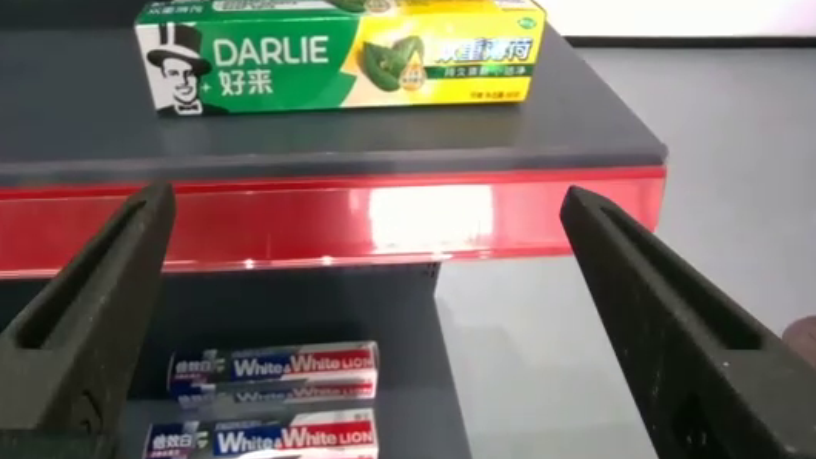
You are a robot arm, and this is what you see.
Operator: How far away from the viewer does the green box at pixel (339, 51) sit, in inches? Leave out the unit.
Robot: 9.3
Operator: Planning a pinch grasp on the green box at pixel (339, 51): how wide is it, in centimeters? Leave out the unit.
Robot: 4.7
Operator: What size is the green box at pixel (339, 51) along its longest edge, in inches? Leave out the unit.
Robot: 7.4
